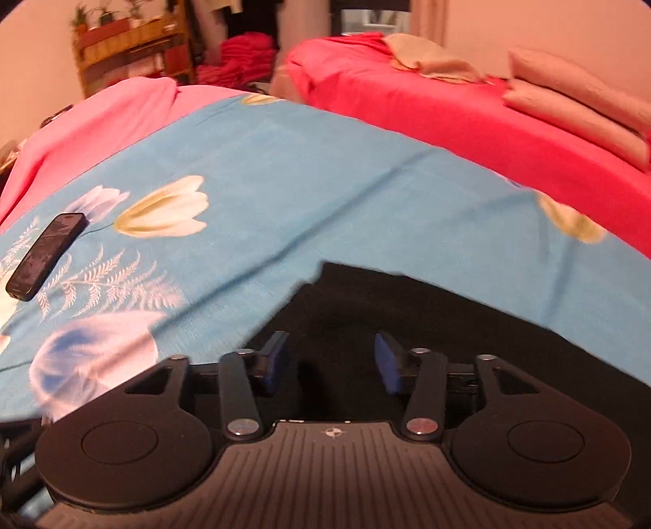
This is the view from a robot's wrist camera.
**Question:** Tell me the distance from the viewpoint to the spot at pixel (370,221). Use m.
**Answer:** 0.285

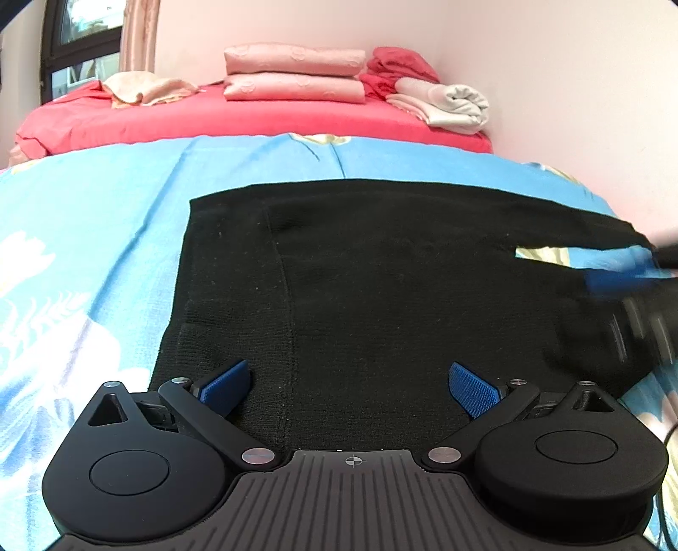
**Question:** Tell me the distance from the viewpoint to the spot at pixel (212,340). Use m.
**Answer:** 0.158

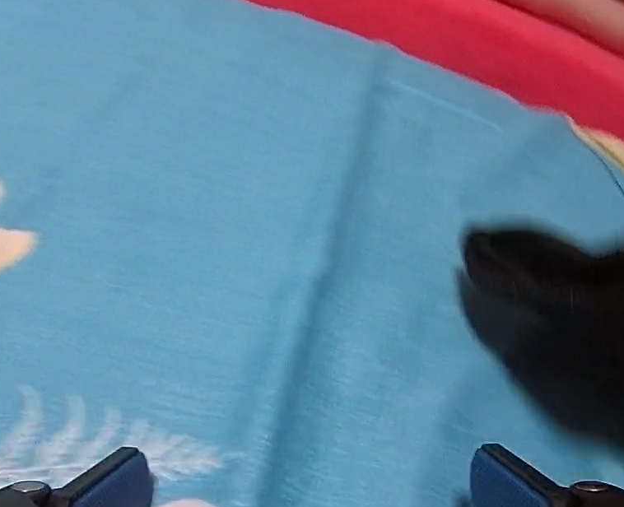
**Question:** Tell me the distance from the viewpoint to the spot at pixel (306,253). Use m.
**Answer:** 0.255

